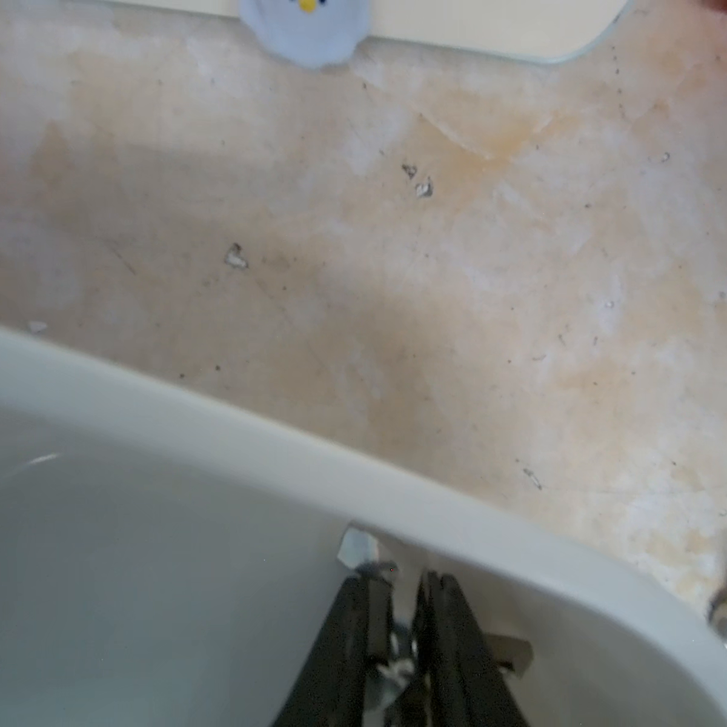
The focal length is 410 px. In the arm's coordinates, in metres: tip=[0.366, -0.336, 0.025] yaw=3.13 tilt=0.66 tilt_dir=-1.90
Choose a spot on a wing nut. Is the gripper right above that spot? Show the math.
Wing nut: pixel (395, 669)
Where the gripper would land: (409, 594)
Gap right in the image ≈ -0.007 m
Gap up in the image ≈ -0.005 m
Image right, in the arm's axes = (cos(yaw), sin(yaw)) = (cos(3.13), sin(3.13)) = (-1.000, 0.012)
Image up, in the arm's axes = (-sin(yaw), cos(yaw)) = (-0.012, -1.000)
Move = gap right · image right + gap up · image up = -0.007 · (-1.000, 0.012) + (-0.005) · (-0.012, -1.000) = (0.007, 0.005) m
Target = tip + move = (0.366, -0.336) + (0.007, 0.005) = (0.373, -0.331) m
Length of the move = √(0.007² + 0.005²) = 0.009 m
Lined up (within 0.02 m)? 0.009 < 0.02, so yes
